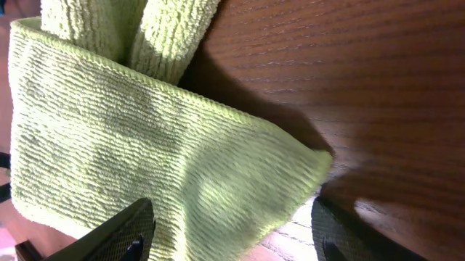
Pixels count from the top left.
The lateral shift required before the jaws line up with the green cloth near 121,138 is 1.9 inches left.
In the gripper's camera frame, the direction toward the green cloth near 121,138 is up.
The forward distance from the fingertips along the tool axis to the green cloth near 121,138 is 0.8 inches.
